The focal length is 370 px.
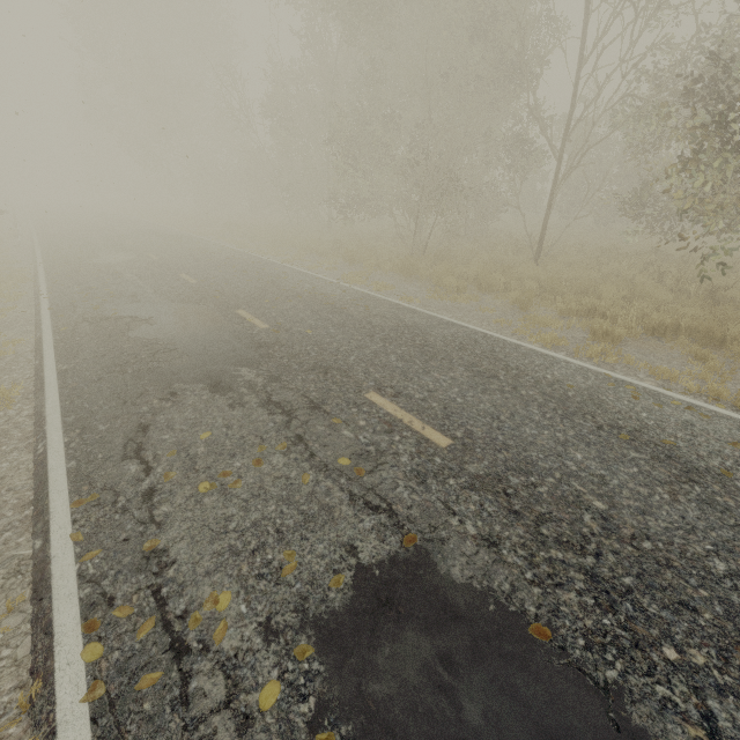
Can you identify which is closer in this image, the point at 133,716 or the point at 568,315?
the point at 133,716

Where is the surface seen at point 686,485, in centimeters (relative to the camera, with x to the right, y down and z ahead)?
(321, 117, 375)

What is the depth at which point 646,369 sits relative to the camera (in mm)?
6570

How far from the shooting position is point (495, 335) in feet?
24.9

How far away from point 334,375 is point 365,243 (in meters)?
13.8

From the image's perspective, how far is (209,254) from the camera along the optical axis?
15555 millimetres

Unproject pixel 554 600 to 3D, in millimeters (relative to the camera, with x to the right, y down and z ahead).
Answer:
(1363, 1705, 2734)

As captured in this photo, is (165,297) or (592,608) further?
(165,297)

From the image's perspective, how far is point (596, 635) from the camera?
8.29 feet

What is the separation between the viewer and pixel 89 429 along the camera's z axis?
4840mm

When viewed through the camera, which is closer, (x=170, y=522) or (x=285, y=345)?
(x=170, y=522)

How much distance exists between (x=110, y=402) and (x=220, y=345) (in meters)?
2.11

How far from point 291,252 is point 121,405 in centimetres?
1337

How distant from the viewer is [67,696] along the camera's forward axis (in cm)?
236

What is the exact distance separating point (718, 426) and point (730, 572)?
103 inches

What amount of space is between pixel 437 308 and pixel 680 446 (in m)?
6.27

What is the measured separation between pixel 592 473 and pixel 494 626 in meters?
2.09

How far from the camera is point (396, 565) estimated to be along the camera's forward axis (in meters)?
3.01

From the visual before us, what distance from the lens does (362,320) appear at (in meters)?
8.20

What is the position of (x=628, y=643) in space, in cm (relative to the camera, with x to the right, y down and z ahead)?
(173, 183, 248)

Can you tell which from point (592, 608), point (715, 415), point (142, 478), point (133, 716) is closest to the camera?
point (133, 716)

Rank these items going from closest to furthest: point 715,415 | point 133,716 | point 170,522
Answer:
point 133,716 < point 170,522 < point 715,415

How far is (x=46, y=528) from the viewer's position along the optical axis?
352 cm
